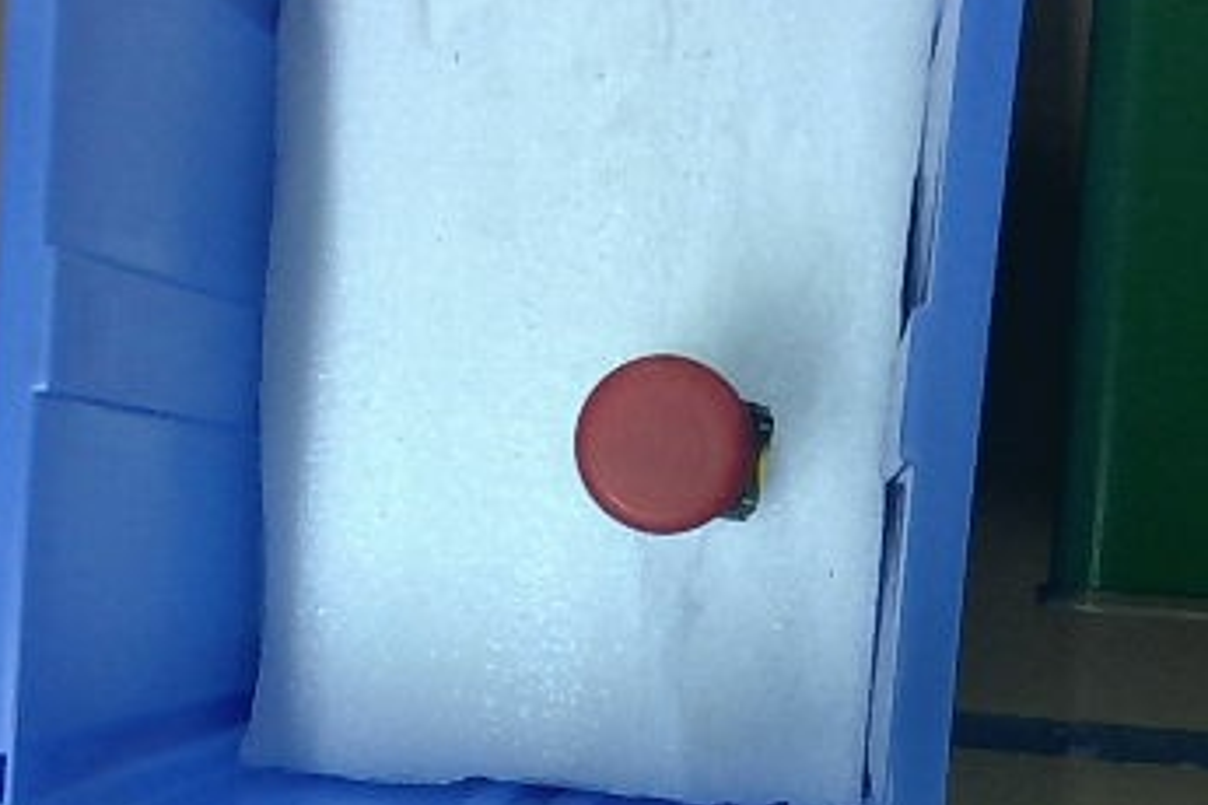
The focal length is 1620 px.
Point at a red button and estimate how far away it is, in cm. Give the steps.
Pixel: (667, 432)
Endpoints: (627, 364), (706, 524)
Span in the image = √((706 - 627)² + (524 - 364)²) = 178 px
Real span ≈ 3.8 cm
Depth = focal length · real span / span in the image = 1620 · 3.8 / 178 = 34.6 cm
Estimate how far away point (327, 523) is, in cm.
43.3
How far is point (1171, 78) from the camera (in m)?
0.366
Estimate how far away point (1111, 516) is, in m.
0.371
